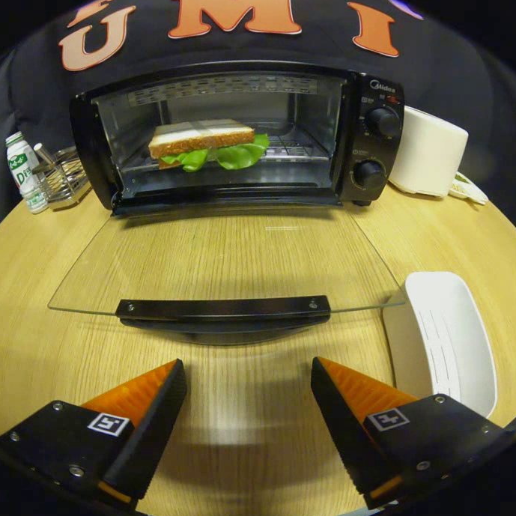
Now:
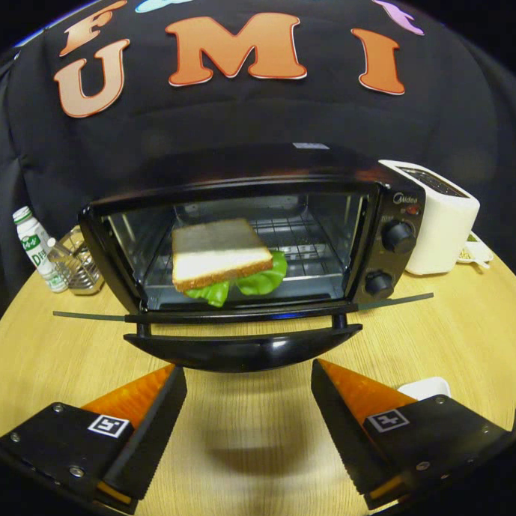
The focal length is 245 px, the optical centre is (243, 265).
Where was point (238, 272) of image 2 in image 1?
[217, 140]
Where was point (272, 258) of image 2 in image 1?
[254, 132]
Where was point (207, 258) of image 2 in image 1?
[186, 133]
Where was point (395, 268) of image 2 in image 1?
[383, 156]
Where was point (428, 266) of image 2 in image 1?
[419, 184]
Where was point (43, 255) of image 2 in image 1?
[28, 172]
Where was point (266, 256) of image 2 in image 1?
[247, 129]
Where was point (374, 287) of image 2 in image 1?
[363, 173]
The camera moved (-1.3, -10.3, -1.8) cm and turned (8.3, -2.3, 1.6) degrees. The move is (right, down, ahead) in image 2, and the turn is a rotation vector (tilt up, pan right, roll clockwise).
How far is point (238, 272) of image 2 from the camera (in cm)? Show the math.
In image 1: (217, 140)
Lens distortion: too large to triangulate
Depth by eye ≈ 22.2 cm
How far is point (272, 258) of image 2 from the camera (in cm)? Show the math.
In image 1: (254, 132)
Lens distortion: too large to triangulate
Depth by eye ≈ 23.4 cm
